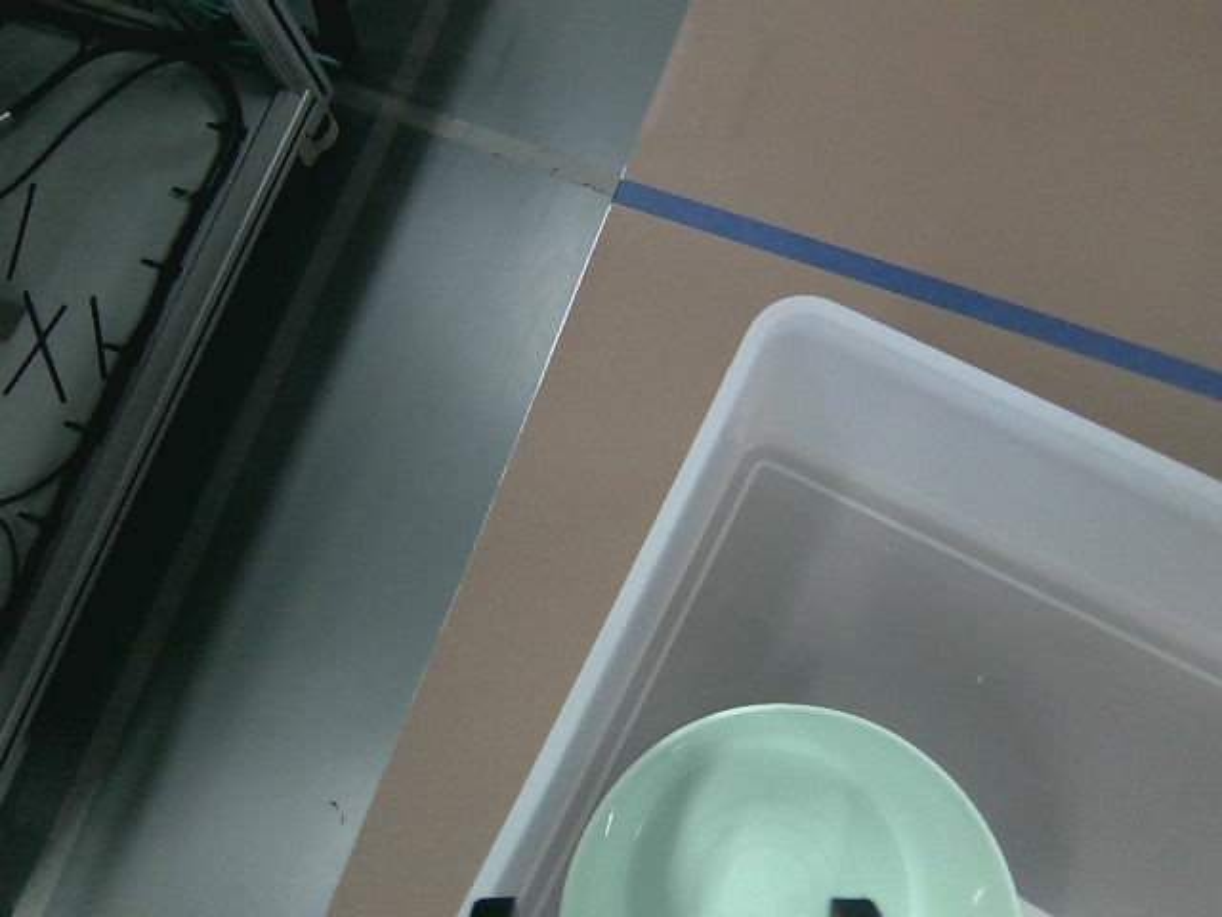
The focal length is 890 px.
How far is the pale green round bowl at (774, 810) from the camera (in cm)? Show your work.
Real size ≈ 11.1 cm
Edges: (596, 810), (976, 810)
Size in the image = 976 - 596 = 380 px
Depth = focal length × real size / size in the image = 890 × 11.1 / 380 = 26.0 cm
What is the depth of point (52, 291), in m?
1.08
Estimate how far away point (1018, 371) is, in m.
0.30
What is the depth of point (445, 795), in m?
0.28
